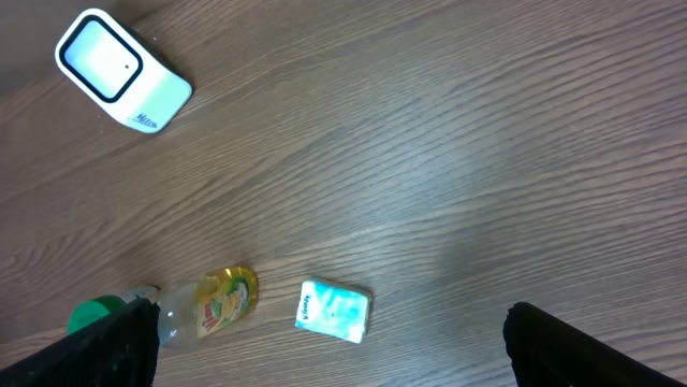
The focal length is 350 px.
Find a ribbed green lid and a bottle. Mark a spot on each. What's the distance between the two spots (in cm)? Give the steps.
Ribbed green lid: pixel (87, 307), depth ≈ 38.0 cm
Bottle: pixel (204, 304), depth ≈ 32.4 cm
Gap in the image plane ≈ 15.3 cm
Depth gap = 38.0 − 32.4 = 5.6 cm
Straight-line distance = √(gap in the image plane² + depth gap²) = √(15.3² + 5.6²) = 16.3 cm
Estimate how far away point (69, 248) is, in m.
0.499
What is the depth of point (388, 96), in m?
0.392
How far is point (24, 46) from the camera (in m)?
0.539
